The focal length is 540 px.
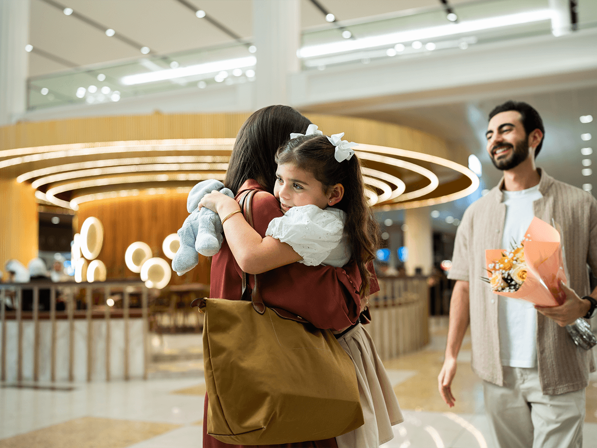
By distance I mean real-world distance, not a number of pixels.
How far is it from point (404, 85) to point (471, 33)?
1214mm

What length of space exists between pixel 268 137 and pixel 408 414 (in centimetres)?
358

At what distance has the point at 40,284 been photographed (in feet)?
21.6

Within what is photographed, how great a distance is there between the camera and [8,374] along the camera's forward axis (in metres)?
6.43

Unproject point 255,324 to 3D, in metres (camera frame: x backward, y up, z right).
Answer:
(-1.11, -0.20, -0.09)

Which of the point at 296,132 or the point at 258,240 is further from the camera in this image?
the point at 296,132

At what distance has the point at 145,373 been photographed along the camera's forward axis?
634 cm

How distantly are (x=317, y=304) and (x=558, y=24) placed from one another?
7.87m

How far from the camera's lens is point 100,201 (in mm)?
13468

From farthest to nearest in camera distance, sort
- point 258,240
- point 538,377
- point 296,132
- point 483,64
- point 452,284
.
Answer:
1. point 452,284
2. point 483,64
3. point 538,377
4. point 296,132
5. point 258,240

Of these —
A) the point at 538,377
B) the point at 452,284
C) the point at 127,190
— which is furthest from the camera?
the point at 452,284

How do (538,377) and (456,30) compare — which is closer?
(538,377)

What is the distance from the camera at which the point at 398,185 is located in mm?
11096

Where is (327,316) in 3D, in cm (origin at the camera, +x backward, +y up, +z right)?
(-118, -20, 6)

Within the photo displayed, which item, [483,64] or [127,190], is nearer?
[483,64]

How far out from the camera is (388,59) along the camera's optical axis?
336 inches

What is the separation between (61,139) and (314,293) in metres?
7.85

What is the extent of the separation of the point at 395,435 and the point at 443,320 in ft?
36.9

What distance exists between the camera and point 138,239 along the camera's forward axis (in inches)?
512

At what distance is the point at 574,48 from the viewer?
7413 millimetres

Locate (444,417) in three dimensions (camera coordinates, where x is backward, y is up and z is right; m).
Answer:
(-4.22, -1.51, 1.14)

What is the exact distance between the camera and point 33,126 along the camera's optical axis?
822 centimetres

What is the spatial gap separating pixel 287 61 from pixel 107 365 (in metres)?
5.50
